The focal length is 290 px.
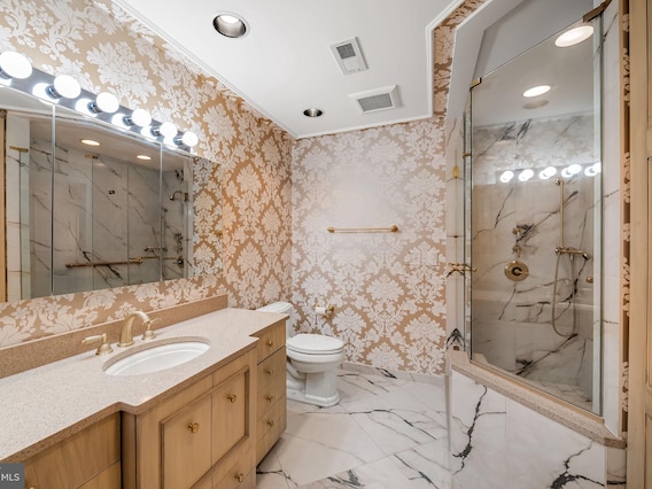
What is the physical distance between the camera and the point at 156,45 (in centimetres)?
157

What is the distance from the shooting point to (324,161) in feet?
9.76

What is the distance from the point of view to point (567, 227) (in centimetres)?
207

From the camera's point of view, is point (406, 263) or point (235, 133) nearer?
point (235, 133)

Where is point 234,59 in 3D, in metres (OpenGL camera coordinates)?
(-0.55, 1.11, -1.71)

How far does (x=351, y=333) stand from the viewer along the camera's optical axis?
2.88 m

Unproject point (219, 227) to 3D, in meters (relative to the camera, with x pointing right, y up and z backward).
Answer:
(-0.78, 0.12, -2.08)

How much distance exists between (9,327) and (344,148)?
8.65 ft

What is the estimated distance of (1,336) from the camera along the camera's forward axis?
100 centimetres

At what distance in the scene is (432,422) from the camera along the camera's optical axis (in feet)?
6.82

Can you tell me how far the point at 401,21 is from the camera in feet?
4.84

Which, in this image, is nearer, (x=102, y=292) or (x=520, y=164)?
(x=102, y=292)

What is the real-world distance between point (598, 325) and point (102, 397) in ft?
5.91

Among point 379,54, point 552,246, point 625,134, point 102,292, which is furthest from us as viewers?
point 552,246

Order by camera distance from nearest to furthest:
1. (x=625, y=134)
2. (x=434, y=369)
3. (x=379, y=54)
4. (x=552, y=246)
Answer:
(x=625, y=134) < (x=379, y=54) < (x=552, y=246) < (x=434, y=369)

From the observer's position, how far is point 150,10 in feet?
4.37

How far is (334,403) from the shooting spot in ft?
7.46

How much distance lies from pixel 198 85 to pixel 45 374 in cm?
176

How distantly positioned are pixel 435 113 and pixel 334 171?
1.02 m

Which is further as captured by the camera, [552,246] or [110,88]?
[552,246]

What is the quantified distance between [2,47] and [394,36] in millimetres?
1705

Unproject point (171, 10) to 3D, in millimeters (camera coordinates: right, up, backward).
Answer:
(-735, 1107, -1335)

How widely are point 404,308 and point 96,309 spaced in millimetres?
2304
